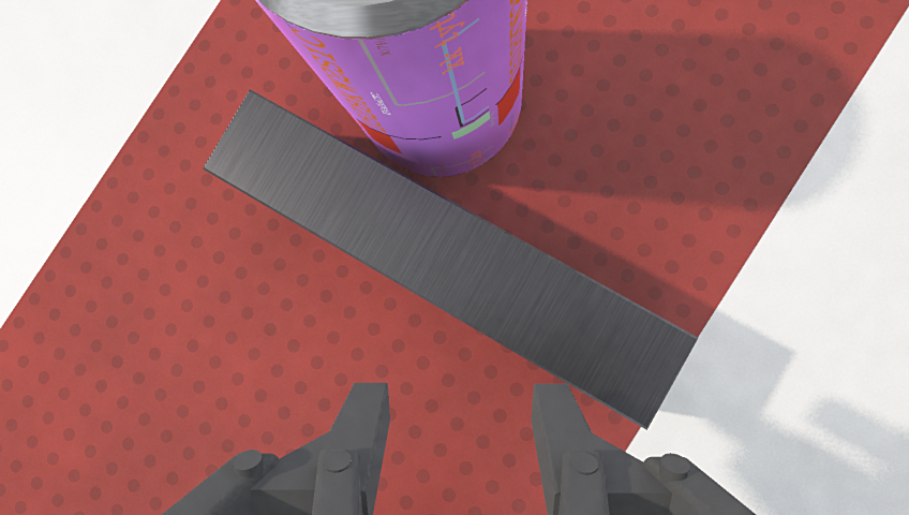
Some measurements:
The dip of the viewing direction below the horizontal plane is 82 deg.
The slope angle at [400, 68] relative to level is 90 deg.
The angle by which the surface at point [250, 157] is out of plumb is 90 deg.
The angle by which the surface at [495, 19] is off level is 90 deg.
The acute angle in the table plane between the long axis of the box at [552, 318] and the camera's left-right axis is 30 deg.
